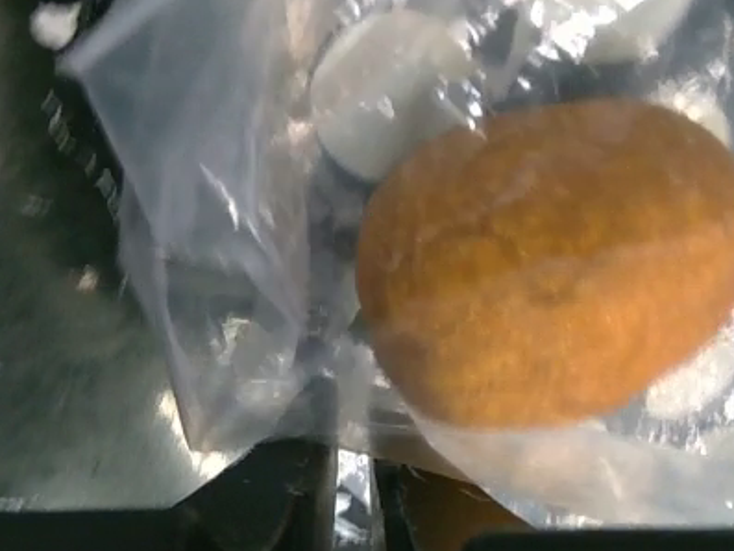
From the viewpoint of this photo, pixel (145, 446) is 15.3 cm away.
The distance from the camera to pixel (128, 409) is 14.6 cm.
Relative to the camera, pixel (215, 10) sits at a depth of 11.4 cm.
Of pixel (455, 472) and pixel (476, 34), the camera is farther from pixel (476, 34).
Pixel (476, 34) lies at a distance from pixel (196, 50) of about 4.9 cm.
